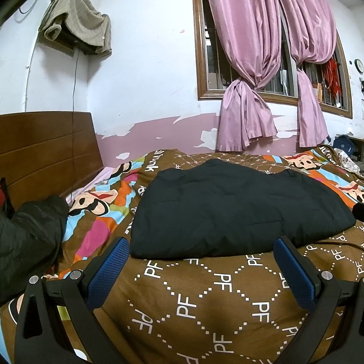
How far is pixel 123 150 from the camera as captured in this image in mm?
1280

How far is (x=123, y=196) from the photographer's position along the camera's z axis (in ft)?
2.255

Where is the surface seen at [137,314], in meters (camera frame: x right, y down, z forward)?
(-0.060, 0.160, 0.158)

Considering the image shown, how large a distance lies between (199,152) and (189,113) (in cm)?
31.7

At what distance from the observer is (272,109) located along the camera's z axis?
115.7 cm

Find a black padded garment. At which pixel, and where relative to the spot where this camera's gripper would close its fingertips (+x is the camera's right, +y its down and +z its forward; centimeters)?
(235,207), offset (7.7, 0.3, 14.7)

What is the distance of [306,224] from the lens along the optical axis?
0.255 m

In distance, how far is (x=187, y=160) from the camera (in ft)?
3.171

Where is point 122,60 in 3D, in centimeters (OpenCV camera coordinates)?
(-48.9, -95.2, 104.3)

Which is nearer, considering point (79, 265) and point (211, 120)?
point (79, 265)

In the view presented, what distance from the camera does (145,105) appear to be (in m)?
1.176

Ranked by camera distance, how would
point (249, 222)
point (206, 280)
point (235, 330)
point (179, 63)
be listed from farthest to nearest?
point (179, 63), point (249, 222), point (206, 280), point (235, 330)

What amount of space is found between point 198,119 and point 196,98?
0.156 metres

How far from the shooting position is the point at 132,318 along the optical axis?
152mm

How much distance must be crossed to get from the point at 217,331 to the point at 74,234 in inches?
17.29

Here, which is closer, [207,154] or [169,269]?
[169,269]

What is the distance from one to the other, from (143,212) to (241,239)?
165mm

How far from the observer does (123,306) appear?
6.50 inches

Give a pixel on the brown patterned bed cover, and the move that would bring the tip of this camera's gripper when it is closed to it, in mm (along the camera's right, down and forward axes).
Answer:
[212,303], offset (23, 116, 49)

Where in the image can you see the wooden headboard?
[36, 151]
